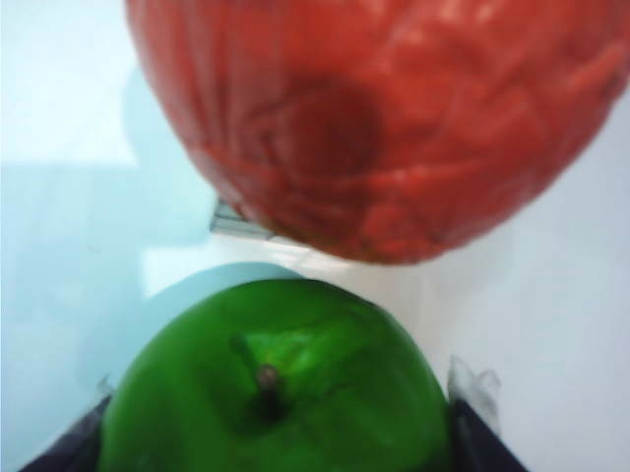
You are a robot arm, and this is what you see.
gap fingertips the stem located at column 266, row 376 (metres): 0.010
